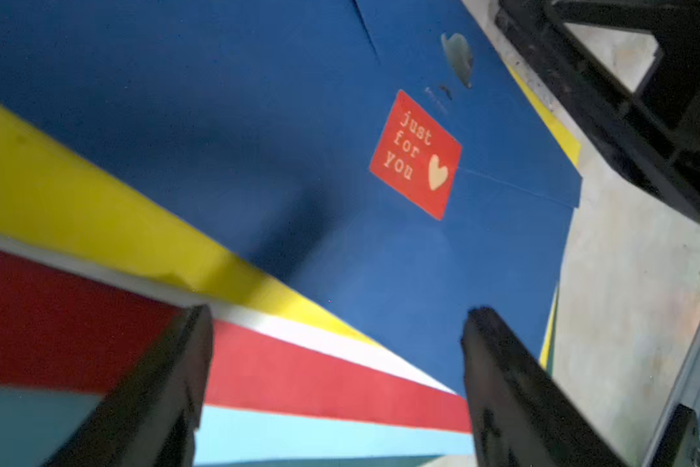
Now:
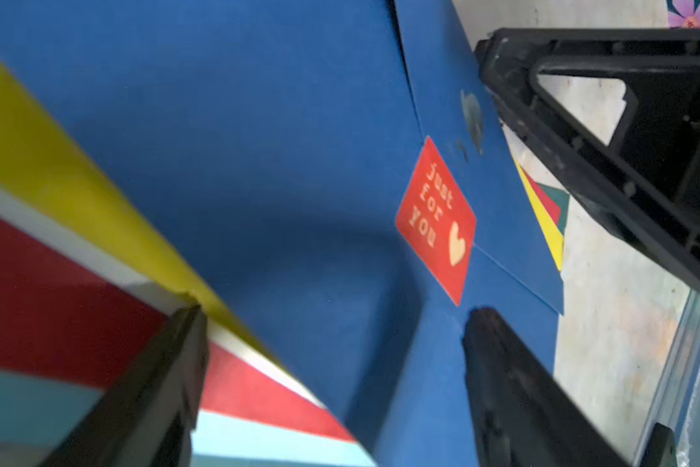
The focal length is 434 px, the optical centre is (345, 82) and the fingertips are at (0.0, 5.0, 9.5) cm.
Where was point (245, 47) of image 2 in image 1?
[220, 50]
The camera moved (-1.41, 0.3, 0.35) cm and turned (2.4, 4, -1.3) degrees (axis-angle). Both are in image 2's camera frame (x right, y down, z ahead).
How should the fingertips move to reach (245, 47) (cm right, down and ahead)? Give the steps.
Match in image 1: (220, 50)
Lens distortion: small
Corrected for the turn = (220, 50) rotated by (-2.4, -4, 1.3) degrees = (187, 64)
Parallax in x = 187 - 245 = -58 px
Pixels from centre = 187 - 345 = -158 px
Depth = (focal length × move right - pixels from centre × move ahead) / parallax = (434 × (-1.41) - (-158) × 0.35) / (-58) = (-611.94 - (-55.3)) / (-58) = -556.64 / (-58) = 9.6 cm
Right of the camera = (x - centre x) × depth / focal length = (245 - 345) × 9.6 / 434 = -2.2 cm
Down from the camera = (y - centre y) × depth / focal length = (47 - 82) × 9.6 / 434 = -0.8 cm
Offset = (right, down, depth) - fingertips = (-2.2, -0.8, 9.6) - (0.0, 5.0, 9.5) = (-2.2, -5.8, 0.1) cm
Would the fingertips close on that exact spot? no
